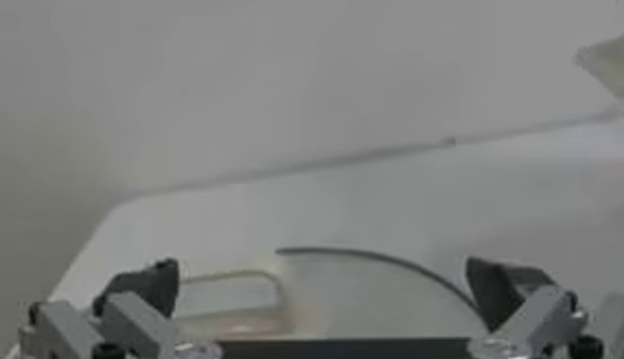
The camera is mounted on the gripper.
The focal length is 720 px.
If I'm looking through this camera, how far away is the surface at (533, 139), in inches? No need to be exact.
26in
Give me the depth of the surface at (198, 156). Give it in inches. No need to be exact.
27in
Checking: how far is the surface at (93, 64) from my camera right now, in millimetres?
663mm
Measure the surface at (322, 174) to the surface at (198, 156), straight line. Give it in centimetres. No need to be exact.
12cm
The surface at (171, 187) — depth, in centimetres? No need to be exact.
71cm
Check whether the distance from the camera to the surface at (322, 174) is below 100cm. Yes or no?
Yes
